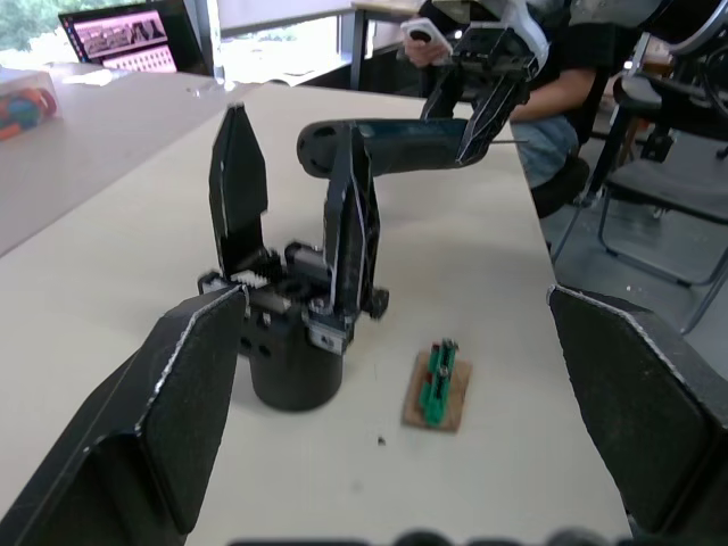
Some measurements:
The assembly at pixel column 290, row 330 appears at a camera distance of 18.2 centimeters.
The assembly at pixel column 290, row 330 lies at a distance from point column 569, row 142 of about 95.7 centimeters.
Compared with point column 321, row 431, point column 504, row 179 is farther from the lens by 24.8 centimeters.
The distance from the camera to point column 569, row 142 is 96.2 centimeters.
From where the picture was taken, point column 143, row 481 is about 6.1 centimeters away.
